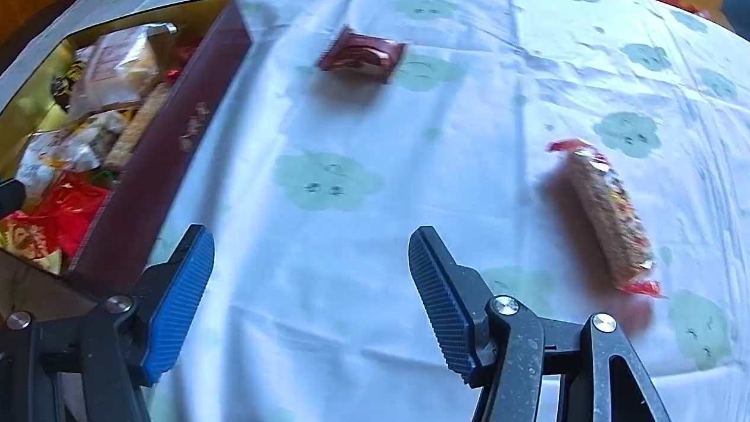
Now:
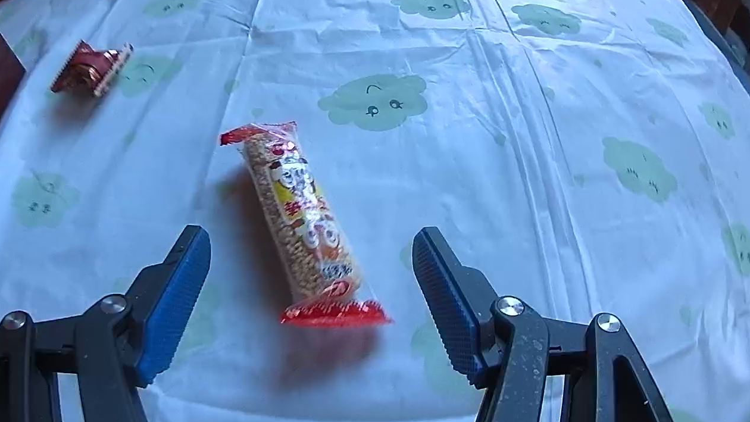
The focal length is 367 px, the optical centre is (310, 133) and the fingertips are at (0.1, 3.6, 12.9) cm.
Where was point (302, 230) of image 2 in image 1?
[630, 224]
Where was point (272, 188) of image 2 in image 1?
[605, 192]
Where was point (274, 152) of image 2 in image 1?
[597, 163]
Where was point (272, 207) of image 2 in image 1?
[607, 206]
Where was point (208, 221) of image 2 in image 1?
[535, 216]
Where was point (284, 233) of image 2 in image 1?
[619, 226]
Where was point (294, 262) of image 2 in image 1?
[627, 248]
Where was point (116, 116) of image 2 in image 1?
[404, 108]
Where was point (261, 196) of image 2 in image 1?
[594, 196]
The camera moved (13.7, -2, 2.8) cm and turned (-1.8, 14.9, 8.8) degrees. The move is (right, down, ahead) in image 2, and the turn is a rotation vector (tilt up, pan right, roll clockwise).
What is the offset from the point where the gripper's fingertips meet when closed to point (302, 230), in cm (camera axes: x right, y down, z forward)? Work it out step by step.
Same point in image 1: (630, 224)
Lens distortion: too large to triangulate
Depth ≈ 14.5 cm
Right of the camera = (x − centre x) × depth ÷ focal length = (302 − 310) × 14.5 ÷ 367 = -0.3 cm
Down from the camera = (y − centre y) × depth ÷ focal length = (230 − 133) × 14.5 ÷ 367 = 3.8 cm
From the fingertips = (right, down, depth) − fingertips = (-0.3, 3.8, 14.5) − (0.1, 3.6, 12.9) = (-0.4, 0.2, 1.6) cm
If I closed now, would that point be between the fingertips? maybe
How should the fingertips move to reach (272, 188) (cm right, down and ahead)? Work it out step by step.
Same point in image 1: (605, 192)
Lens distortion: too large to triangulate
Depth ≈ 16.0 cm
Right of the camera = (x − centre x) × depth ÷ focal length = (272 − 310) × 16.0 ÷ 367 = -1.7 cm
Down from the camera = (y − centre y) × depth ÷ focal length = (188 − 133) × 16.0 ÷ 367 = 2.4 cm
From the fingertips = (right, down, depth) − fingertips = (-1.7, 2.4, 16.0) − (0.1, 3.6, 12.9) = (-1.8, -1.2, 3.1) cm
If I closed now, would that point be between the fingertips? no
